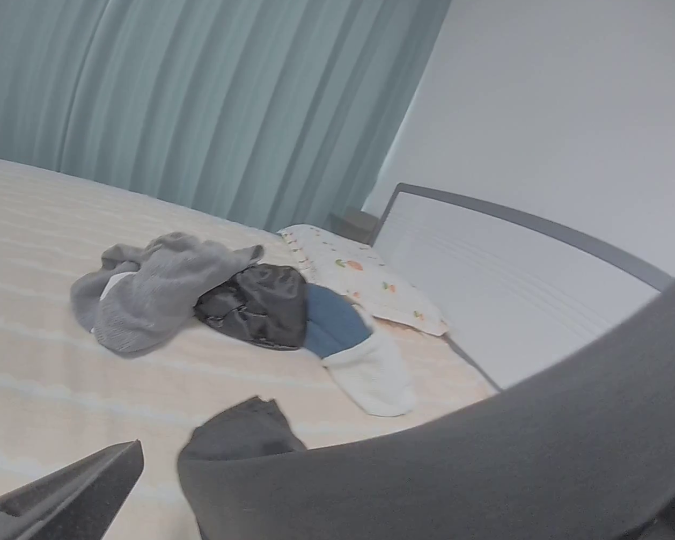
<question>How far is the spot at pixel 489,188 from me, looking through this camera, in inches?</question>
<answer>It's roughly 36.1 in from the lens.</answer>
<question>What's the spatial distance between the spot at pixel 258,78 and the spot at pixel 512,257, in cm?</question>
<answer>Close to 135.1 cm.</answer>
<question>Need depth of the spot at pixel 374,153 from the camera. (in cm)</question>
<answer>The spot at pixel 374,153 sits about 161.6 cm away.</answer>
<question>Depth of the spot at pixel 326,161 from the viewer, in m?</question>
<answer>Maybe 1.566 m.</answer>
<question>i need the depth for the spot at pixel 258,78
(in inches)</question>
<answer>Close to 48.9 in.</answer>
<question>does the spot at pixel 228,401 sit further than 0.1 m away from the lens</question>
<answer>yes</answer>
